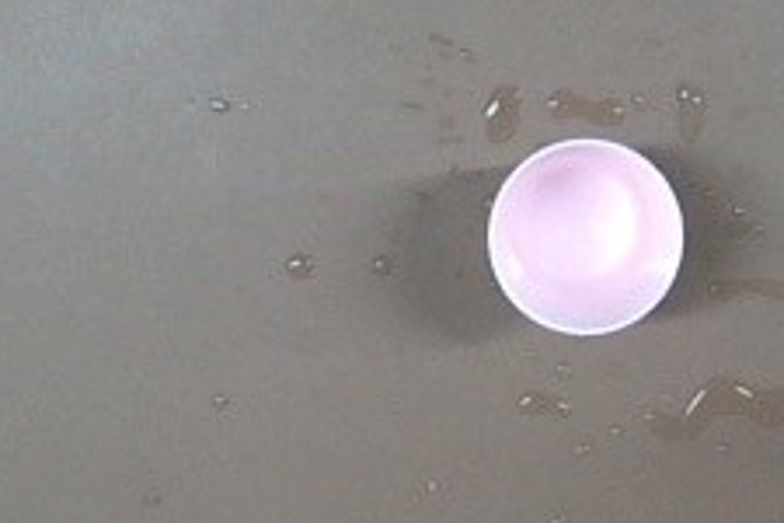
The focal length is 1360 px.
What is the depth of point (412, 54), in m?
0.598
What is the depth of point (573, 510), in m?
0.641
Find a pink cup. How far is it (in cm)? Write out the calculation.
Location: (587, 224)
Edge pixels: (489, 237), (681, 237)
Span in pixels = 681 - 489 = 192 px
Physical span ≈ 8.0 cm
Distance = focal length × physical span / span in pixels = 1360 × 8.0 / 192 = 56.7 cm
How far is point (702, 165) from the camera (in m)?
0.606
